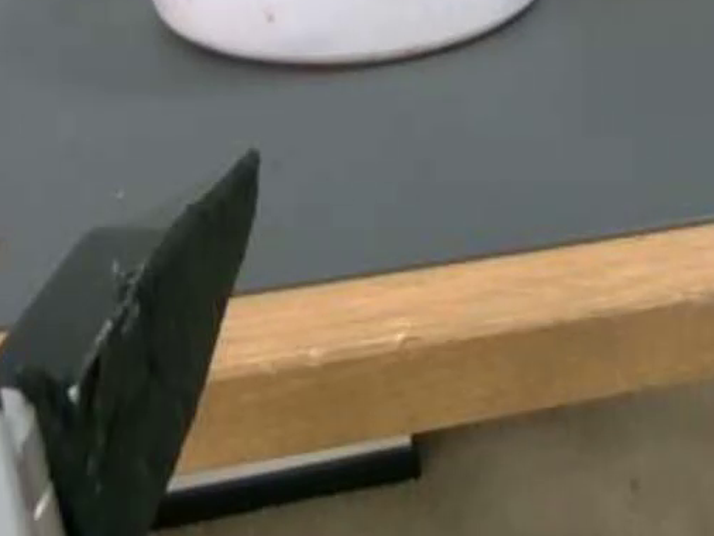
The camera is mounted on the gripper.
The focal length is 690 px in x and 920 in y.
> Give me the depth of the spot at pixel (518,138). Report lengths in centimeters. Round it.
Approximately 22 cm.
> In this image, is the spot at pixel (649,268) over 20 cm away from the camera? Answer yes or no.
No.
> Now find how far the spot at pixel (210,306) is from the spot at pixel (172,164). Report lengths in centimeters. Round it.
Approximately 12 cm.
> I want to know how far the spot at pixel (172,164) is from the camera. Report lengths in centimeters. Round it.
Approximately 23 cm.
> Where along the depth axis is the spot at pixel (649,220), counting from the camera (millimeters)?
Approximately 182 mm.
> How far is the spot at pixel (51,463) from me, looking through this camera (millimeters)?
Approximately 83 mm.
